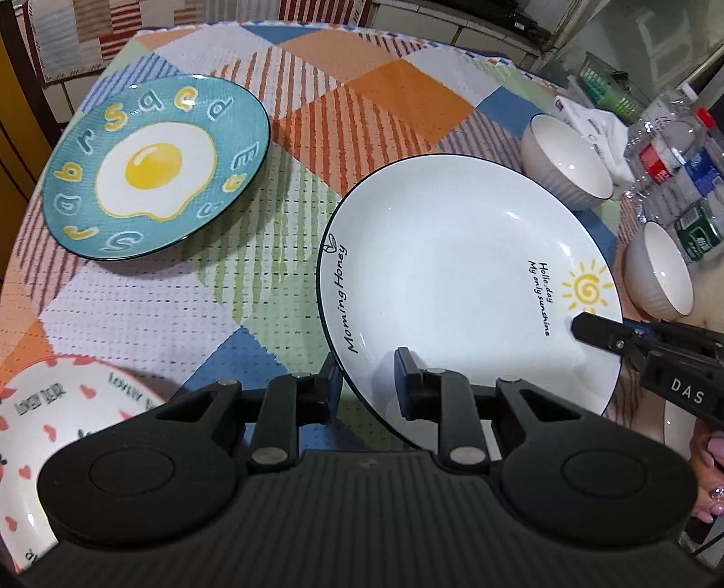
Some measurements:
camera range to the point at [474, 414] (inches)	2.9
the white plate at [453, 281] depth value (inches)	7.8
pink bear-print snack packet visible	No
